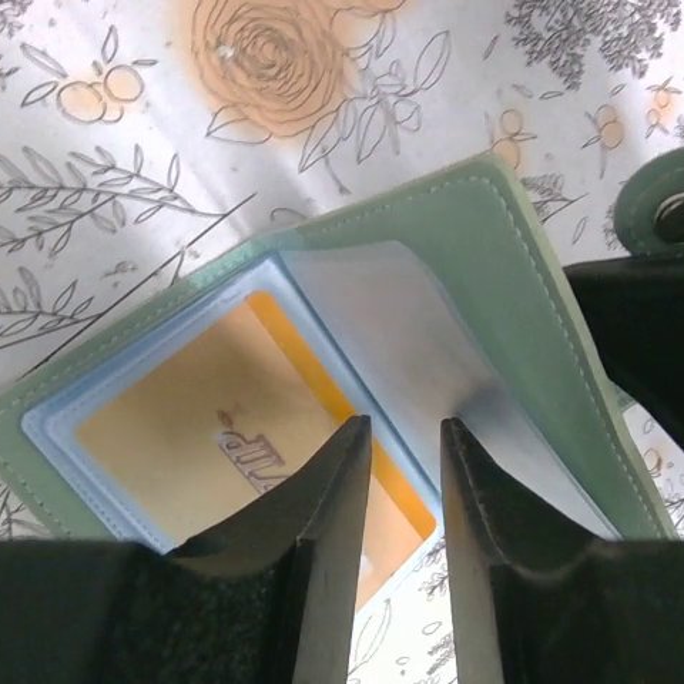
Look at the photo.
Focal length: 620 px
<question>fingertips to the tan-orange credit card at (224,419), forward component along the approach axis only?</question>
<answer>6 millimetres</answer>
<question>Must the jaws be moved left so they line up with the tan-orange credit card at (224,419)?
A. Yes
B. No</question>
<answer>A</answer>
